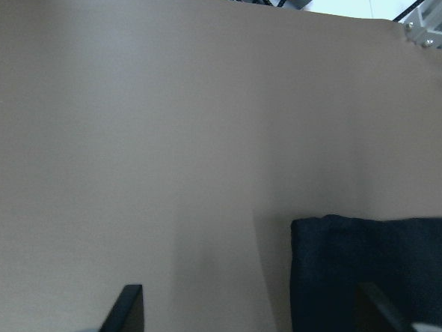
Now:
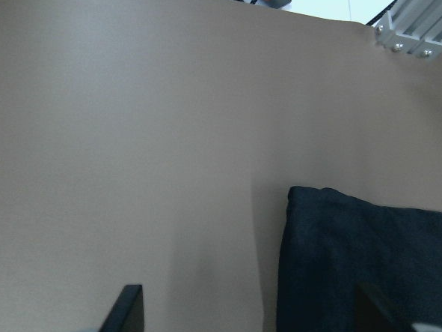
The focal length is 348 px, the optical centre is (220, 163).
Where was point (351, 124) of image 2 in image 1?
[387, 127]
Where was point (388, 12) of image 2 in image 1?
[418, 9]
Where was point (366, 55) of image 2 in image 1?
[395, 54]
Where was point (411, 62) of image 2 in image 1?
[441, 56]
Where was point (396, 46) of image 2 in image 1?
[427, 42]
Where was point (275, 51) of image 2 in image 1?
[305, 55]
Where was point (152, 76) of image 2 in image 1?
[186, 90]
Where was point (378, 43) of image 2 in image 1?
[408, 40]
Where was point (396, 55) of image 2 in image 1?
[426, 51]
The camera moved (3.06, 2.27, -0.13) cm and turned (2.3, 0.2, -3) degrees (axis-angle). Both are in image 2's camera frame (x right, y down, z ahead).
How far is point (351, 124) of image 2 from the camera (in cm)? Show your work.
In image 1: (387, 127)
Lens distortion: small
With the camera's turn undone = (387, 127) rotated by (-2.3, -0.2, 3) degrees = (386, 150)
Shift in x = 386 - 351 = 35 px
Pixels from centre = 386 - 220 = 166 px
Depth = (focal length * move right - pixels from centre * move ahead) / shift = (348 * 3.06 - 166 * (-0.13)) / 35 = (1064.88 - (-21.58)) / 35 = 1086.46 / 35 = 31.0 cm
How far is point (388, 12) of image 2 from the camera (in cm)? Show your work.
In image 1: (418, 9)
Lens distortion: small
With the camera's turn undone = (418, 9) rotated by (-2.3, -0.2, 3) degrees = (421, 36)
Shift in x = 421 - 388 = 33 px
Pixels from centre = 421 - 220 = 201 px
Depth = (focal length * move right - pixels from centre * move ahead) / shift = (348 * 3.06 - 201 * (-0.13)) / 33 = (1064.88 - (-26.13)) / 33 = 1091.01 / 33 = 33.1 cm
